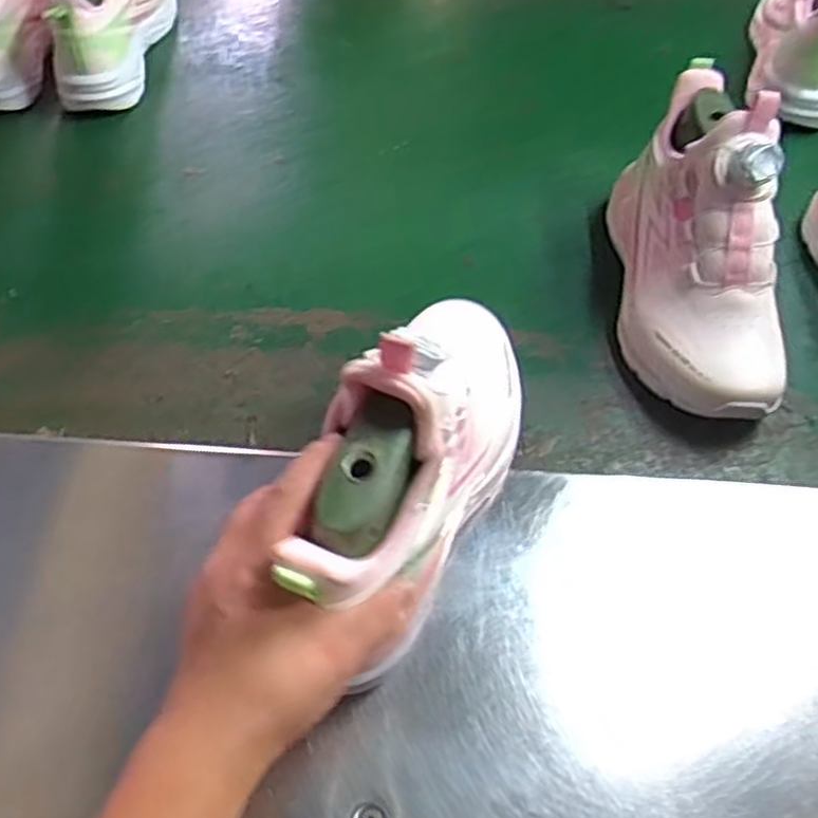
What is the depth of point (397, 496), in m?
0.366
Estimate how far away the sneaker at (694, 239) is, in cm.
55.1
